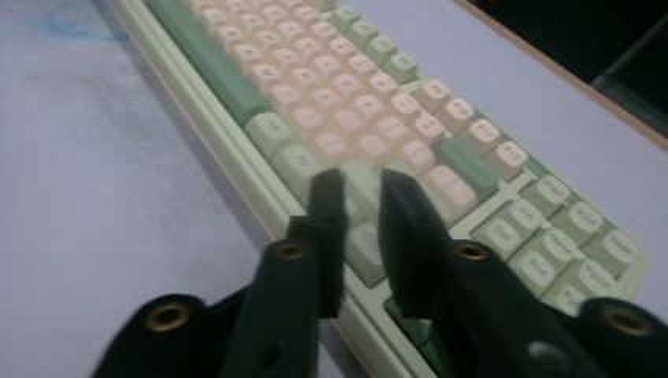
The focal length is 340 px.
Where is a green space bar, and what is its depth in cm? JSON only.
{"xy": [244, 103], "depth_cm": 16.3}
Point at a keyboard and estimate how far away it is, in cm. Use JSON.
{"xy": [304, 95], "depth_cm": 18.2}
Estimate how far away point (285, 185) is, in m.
0.151
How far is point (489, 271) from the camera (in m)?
0.065
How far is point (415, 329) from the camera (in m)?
0.121
